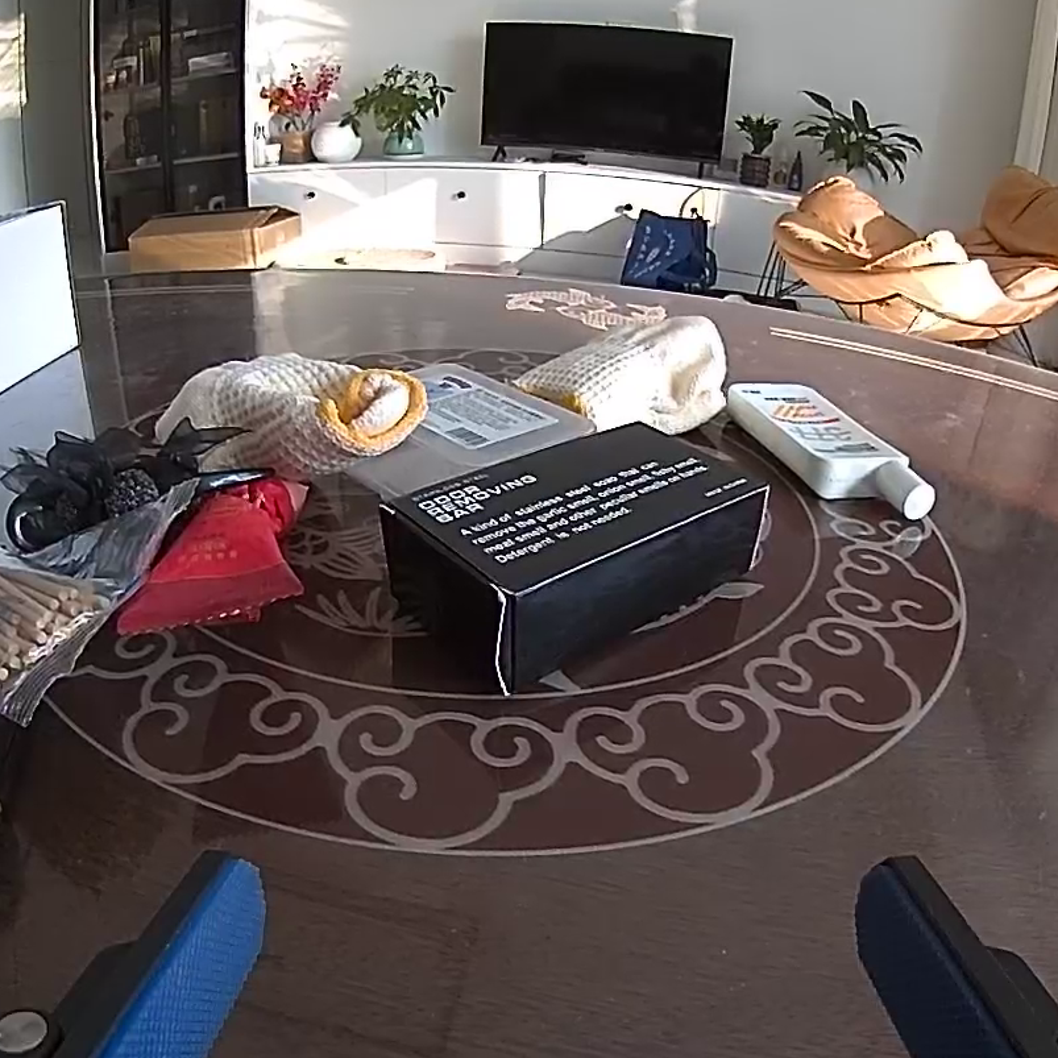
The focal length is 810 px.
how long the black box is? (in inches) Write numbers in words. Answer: four inches
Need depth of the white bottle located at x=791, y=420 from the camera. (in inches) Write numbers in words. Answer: thirteen inches
